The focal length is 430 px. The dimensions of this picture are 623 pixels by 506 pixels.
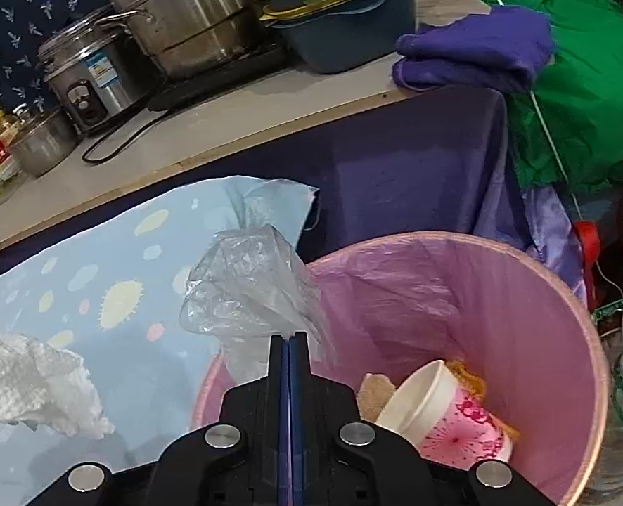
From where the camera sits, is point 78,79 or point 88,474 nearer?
point 88,474

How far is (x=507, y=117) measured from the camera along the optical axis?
1.918 feet

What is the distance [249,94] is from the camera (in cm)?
65.2

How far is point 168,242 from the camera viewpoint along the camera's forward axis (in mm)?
471

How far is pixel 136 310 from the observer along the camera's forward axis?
1.337 ft

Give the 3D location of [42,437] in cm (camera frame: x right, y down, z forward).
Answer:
(-24.7, 17.4, 32.3)

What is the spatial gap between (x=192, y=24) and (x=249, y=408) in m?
0.706

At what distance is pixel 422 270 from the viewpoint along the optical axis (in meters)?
0.320

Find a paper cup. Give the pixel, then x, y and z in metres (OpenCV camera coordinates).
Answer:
(441,412), at (0.082, 0.100, 0.251)

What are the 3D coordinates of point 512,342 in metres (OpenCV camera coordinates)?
(0.141, 0.063, 0.277)

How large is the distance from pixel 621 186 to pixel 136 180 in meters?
0.772

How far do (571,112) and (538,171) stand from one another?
0.387 feet

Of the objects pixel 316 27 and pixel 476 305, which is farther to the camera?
pixel 316 27

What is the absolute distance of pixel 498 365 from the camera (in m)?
0.301

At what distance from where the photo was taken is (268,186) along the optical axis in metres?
0.574

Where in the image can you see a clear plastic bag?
(246, 283)

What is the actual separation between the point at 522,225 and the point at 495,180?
0.107 meters

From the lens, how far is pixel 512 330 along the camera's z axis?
0.903 feet

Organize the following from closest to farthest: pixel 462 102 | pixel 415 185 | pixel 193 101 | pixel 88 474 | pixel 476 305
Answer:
pixel 88 474 < pixel 476 305 < pixel 462 102 < pixel 415 185 < pixel 193 101
